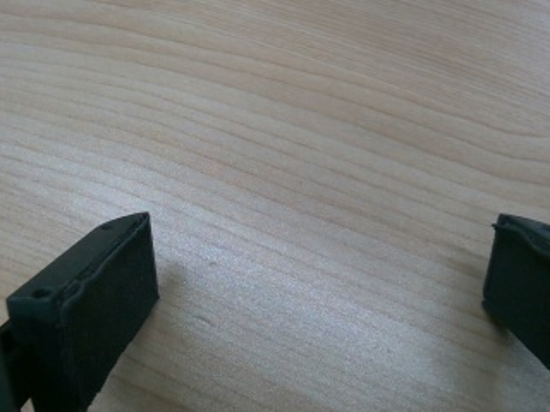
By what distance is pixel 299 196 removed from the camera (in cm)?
11.3

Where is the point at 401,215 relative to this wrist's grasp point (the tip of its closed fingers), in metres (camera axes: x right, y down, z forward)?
(0.025, -0.004, -0.003)

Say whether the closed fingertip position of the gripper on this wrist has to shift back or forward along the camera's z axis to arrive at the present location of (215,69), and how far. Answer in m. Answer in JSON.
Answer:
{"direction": "forward", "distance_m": 0.025}

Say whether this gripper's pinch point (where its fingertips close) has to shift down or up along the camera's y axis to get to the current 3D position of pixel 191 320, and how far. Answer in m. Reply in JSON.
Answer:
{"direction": "down", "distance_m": 0.024}

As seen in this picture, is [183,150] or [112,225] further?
[183,150]

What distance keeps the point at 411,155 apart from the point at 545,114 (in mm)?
51

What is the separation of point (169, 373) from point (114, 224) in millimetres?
41

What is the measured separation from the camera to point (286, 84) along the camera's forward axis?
0.436 feet

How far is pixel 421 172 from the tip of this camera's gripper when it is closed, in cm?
3.8

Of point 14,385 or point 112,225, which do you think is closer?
point 14,385

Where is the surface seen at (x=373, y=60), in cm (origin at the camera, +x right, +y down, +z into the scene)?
(3.7, -5.4, 13.7)

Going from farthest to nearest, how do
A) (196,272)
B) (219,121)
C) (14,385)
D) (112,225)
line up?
(219,121), (196,272), (112,225), (14,385)

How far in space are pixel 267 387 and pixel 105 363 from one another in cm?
4.0

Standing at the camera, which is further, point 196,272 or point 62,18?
point 62,18

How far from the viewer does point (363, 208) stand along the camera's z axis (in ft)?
0.36

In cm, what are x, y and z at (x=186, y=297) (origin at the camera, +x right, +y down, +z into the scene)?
(-2.4, 2.5, 10.1)

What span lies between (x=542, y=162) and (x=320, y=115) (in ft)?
0.24

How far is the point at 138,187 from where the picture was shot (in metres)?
0.12

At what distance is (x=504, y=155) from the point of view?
0.12 meters

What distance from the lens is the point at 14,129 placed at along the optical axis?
12.9cm

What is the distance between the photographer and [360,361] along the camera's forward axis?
0.09 meters

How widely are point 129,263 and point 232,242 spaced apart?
3.6cm

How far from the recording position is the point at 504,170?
4.51 inches

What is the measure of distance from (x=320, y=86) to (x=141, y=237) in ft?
0.28

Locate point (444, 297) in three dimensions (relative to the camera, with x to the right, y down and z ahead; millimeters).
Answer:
(45, 25, 98)

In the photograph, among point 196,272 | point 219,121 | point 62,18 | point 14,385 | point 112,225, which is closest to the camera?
point 14,385

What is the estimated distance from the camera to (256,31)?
14.6cm
